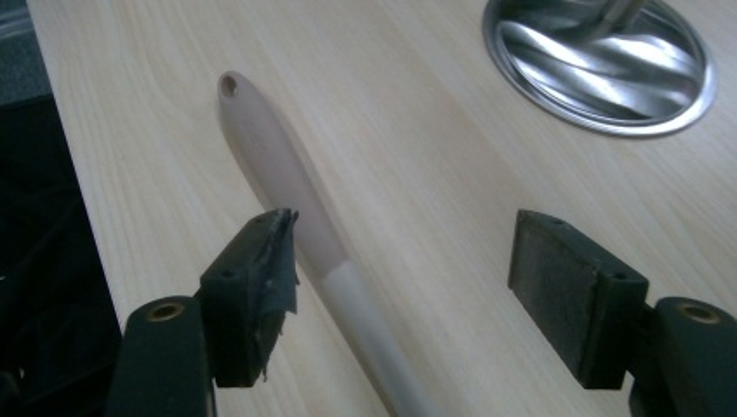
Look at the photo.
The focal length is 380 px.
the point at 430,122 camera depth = 0.205 metres
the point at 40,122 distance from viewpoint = 0.327 metres
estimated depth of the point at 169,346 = 0.057 metres
